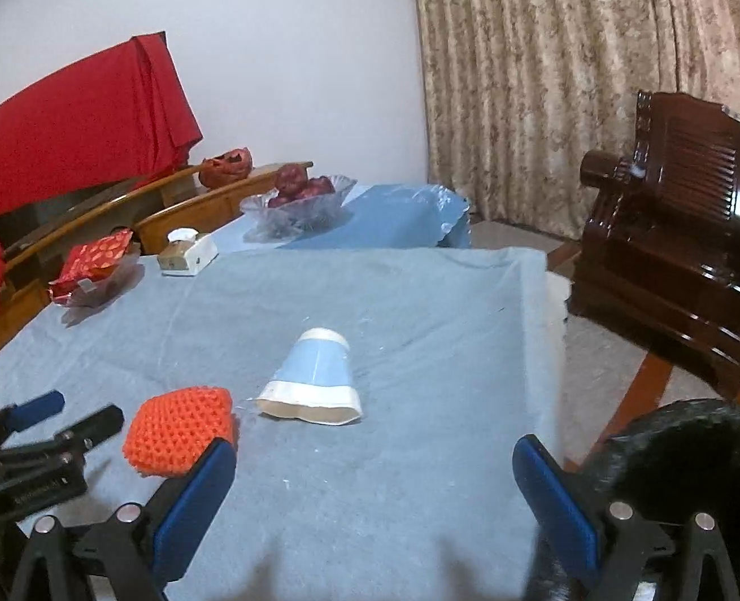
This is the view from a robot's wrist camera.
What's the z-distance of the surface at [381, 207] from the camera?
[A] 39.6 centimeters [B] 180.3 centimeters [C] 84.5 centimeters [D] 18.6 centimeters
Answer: C
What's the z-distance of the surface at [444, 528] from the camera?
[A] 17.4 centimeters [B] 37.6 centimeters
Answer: A
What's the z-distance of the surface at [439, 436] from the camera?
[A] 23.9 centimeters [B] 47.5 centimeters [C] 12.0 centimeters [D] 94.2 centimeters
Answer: A
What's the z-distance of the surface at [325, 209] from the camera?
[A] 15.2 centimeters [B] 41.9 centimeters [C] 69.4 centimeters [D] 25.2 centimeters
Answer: C
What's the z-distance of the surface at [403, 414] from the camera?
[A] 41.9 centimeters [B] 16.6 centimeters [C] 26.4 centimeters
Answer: C
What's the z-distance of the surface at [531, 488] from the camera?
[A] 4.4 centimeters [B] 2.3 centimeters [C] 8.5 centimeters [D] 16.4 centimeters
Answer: C
